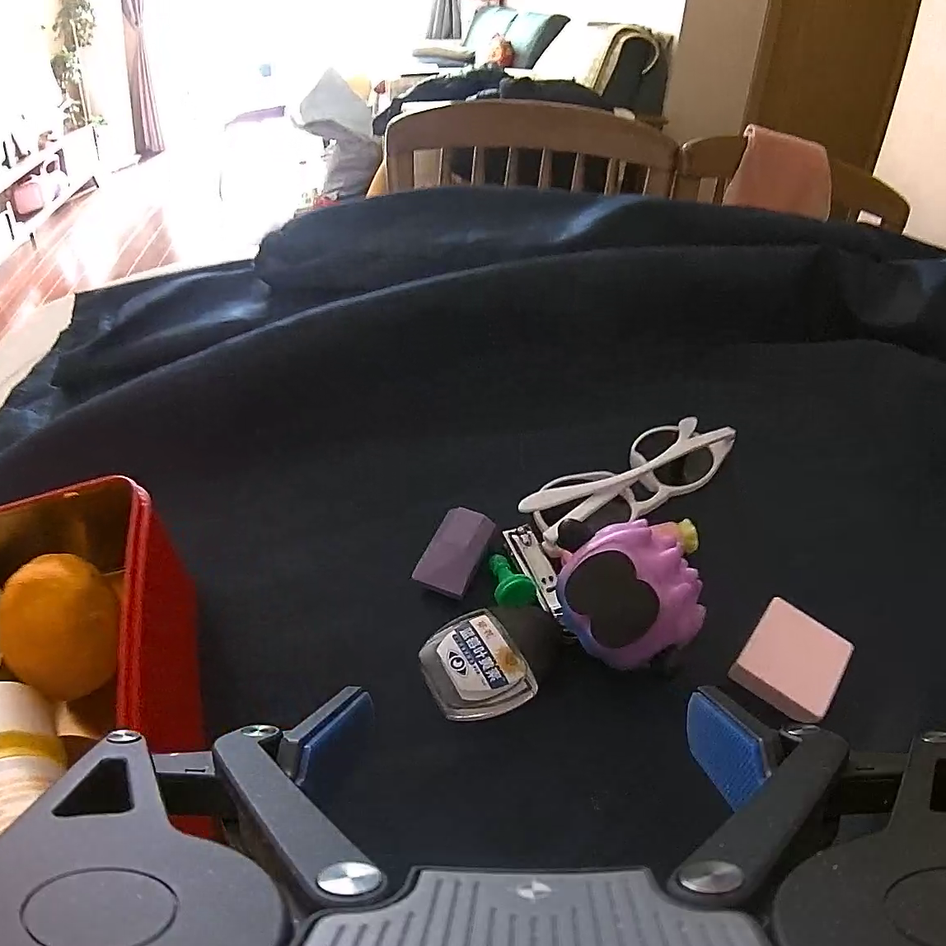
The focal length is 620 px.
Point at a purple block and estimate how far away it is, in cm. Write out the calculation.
Position in the image: (455, 550)
Edge pixels: (433, 539), (479, 564)
Span in the image = √((479 - 433)² + (564 - 539)²) = 52 px
Actual span ≈ 2.2 cm
Distance = focal length × actual span / span in the image = 620 × 2.2 / 52 = 26.2 cm
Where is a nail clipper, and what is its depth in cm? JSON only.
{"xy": [533, 568], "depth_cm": 25.0}
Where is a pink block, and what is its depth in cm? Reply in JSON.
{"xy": [789, 654], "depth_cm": 23.1}
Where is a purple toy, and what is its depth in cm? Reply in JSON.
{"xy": [634, 606], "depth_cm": 20.2}
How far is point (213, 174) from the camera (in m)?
2.704
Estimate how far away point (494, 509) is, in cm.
27.7
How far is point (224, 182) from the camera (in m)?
2.593
